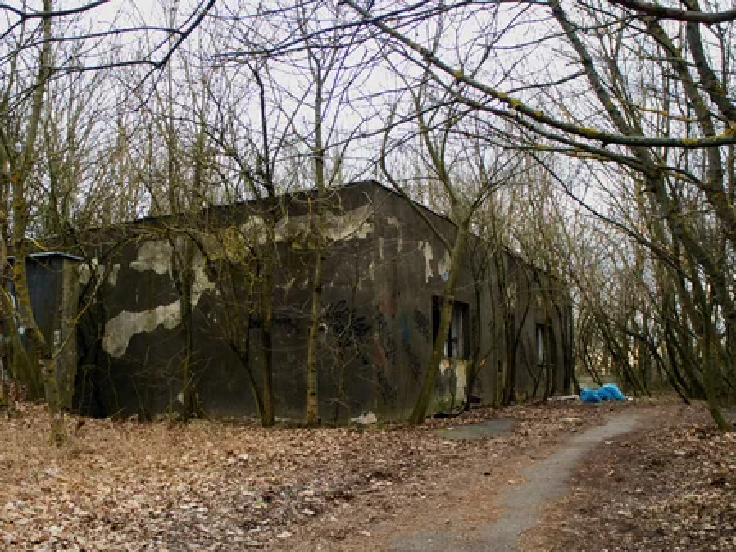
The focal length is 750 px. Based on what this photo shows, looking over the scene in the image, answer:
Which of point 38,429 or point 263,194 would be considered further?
point 263,194

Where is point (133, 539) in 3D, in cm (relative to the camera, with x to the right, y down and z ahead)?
(-182, 205, 576)

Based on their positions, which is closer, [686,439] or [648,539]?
[648,539]

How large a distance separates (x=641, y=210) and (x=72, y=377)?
10388 millimetres

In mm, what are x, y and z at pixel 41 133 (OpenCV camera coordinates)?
(-5172, -2260, 11687)

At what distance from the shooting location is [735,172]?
9.30 metres

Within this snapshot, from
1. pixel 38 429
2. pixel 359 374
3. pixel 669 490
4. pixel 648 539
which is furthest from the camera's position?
pixel 359 374

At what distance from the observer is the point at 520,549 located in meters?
5.55

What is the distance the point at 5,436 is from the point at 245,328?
4.48m

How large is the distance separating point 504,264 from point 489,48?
14.1 m

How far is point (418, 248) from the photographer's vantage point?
45.7ft

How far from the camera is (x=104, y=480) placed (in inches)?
304

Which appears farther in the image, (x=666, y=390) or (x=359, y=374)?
(x=666, y=390)

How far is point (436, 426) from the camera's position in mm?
12322

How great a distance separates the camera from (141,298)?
14.1m

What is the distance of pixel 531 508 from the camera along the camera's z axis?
6.84 m

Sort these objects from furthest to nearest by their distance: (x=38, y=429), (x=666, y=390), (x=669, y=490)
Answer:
1. (x=666, y=390)
2. (x=38, y=429)
3. (x=669, y=490)

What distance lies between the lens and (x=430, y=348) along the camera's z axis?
13973mm

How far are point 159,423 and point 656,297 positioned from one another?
1325 cm

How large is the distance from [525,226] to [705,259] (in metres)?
13.1

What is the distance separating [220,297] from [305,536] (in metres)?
7.43

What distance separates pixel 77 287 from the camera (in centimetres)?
1375

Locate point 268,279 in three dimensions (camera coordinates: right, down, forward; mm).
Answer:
(-1648, 55, 12268)
